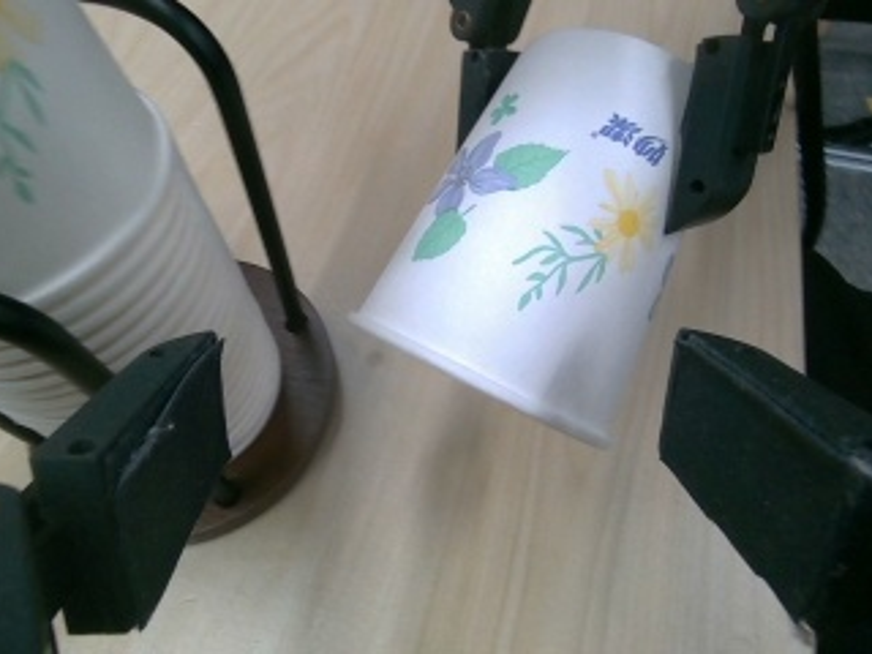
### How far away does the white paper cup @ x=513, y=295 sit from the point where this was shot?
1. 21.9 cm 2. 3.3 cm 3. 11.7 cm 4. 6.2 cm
3

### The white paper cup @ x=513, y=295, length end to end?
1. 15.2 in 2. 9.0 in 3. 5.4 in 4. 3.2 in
4

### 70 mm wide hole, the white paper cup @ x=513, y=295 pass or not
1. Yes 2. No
1

